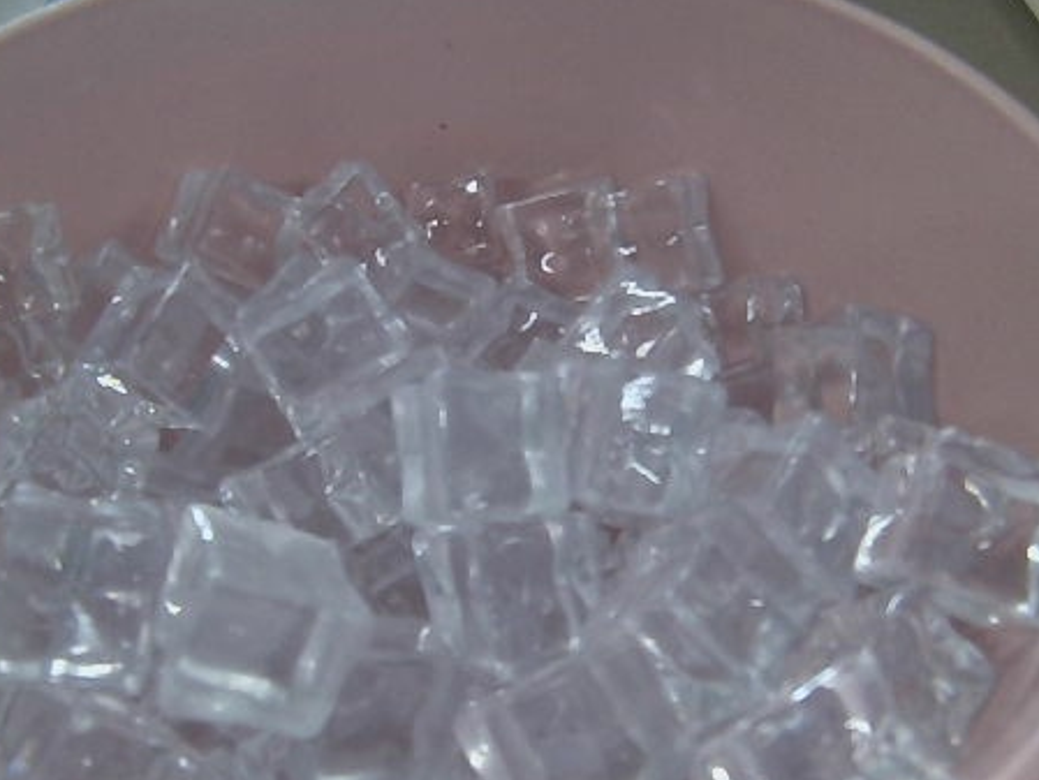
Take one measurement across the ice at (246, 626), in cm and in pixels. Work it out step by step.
Real span ~ 2.6 cm
Edges: (160, 603), (357, 656)
Apparent span = sqrt((357 - 160)**2 + (656 - 603)**2) = 204 px
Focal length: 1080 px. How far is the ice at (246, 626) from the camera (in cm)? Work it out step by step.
Depth = focal length * real span / apparent span = 1080 * 2.6 / 204 = 13.8 cm
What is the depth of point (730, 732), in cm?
12.6
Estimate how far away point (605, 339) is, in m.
0.197
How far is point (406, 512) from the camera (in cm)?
16.5
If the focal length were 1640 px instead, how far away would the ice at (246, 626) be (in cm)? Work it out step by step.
Depth = focal length * real span / apparent span = 1640 * 2.6 / 204 = 20.9 cm
